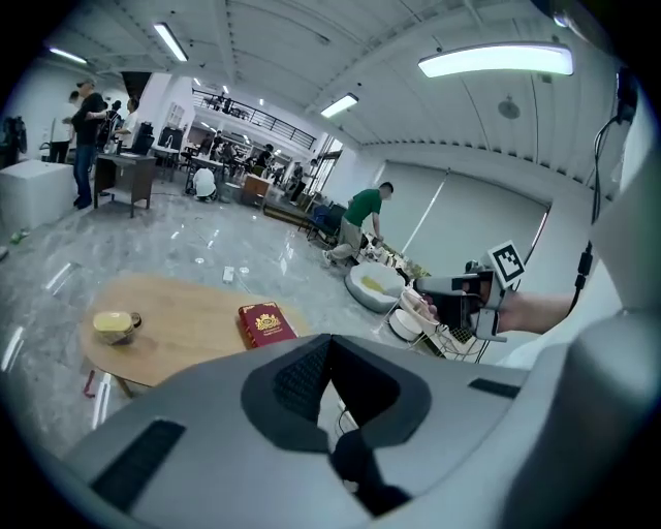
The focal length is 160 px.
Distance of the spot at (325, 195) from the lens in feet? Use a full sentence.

Looking through the camera, the spot at (325, 195) is about 15.6 feet away.

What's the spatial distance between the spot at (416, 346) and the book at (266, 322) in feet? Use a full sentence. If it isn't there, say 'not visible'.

The estimated distance from the book at (266, 322) to the spot at (416, 346) is 6.3 feet.

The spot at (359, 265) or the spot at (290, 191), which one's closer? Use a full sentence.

Of the spot at (290, 191) and the spot at (359, 265), nearest the camera position is the spot at (359, 265).

